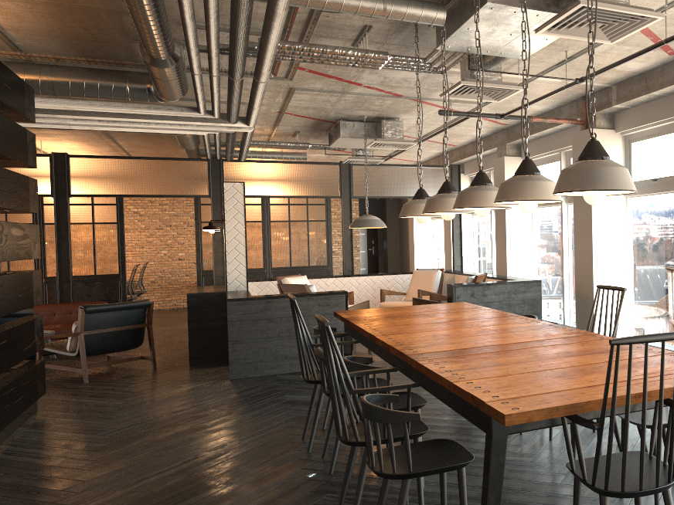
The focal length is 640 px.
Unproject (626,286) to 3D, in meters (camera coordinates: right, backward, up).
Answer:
(3.45, -7.35, -0.43)

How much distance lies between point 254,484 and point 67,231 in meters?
7.92

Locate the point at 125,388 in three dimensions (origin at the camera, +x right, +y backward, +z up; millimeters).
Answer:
(-1916, -7293, -1324)

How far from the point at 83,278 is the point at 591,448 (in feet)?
32.4

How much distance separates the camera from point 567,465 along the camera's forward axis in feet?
7.89

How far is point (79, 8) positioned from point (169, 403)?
3.24 metres

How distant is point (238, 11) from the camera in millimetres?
4051

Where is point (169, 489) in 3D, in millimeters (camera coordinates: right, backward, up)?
(-877, -4159, -1341)

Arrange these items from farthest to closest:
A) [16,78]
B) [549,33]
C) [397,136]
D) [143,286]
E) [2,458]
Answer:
[143,286]
[397,136]
[16,78]
[2,458]
[549,33]

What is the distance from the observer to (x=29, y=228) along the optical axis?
6353 millimetres

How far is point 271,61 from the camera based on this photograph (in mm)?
5134

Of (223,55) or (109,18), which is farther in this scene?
(223,55)

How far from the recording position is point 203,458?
4.69m

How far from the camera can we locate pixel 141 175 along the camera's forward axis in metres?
11.2

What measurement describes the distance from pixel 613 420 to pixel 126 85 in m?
5.97

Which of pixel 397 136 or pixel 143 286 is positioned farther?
pixel 143 286

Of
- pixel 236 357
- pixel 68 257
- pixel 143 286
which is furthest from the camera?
pixel 143 286

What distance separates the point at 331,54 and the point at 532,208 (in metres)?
2.83

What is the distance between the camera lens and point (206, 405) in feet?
20.3

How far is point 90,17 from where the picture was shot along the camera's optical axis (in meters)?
5.69

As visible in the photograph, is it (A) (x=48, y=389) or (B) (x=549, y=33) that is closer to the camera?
(B) (x=549, y=33)

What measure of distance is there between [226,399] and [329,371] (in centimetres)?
341

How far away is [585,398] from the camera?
216 centimetres
